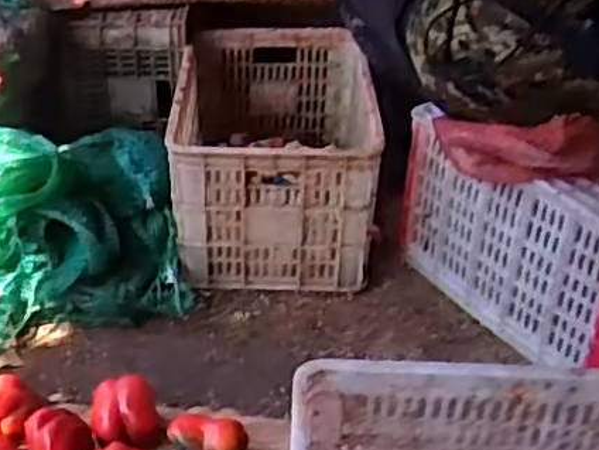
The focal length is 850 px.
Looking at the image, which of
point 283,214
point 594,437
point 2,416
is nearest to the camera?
point 594,437

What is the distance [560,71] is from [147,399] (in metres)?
0.743

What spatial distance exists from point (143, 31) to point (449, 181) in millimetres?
689

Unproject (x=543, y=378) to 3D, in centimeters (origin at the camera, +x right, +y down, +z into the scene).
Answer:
(25.2, 16.0, 92.3)

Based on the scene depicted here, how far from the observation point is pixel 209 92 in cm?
177.3

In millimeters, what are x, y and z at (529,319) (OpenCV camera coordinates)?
(349, 144, 1355)

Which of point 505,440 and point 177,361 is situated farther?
point 177,361

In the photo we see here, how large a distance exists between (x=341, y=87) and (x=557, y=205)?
66.7 cm

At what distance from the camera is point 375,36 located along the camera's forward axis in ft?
5.168

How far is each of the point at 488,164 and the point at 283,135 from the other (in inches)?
25.99

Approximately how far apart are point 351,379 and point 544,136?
0.560 metres

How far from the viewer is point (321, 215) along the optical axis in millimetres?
1407

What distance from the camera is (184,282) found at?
1.441 metres

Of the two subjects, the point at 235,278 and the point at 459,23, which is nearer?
the point at 459,23

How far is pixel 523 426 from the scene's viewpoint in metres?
0.968

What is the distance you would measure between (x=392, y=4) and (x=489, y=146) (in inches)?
14.59

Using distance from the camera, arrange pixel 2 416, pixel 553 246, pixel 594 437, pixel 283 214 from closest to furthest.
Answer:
pixel 594 437
pixel 2 416
pixel 553 246
pixel 283 214

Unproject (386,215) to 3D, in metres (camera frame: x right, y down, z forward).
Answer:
(0.159, -0.017, 1.606)

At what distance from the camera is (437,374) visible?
930 mm

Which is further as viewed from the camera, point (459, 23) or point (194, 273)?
point (194, 273)

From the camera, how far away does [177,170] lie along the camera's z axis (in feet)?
4.456

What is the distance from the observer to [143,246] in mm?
1484

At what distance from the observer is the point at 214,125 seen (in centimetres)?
179.7
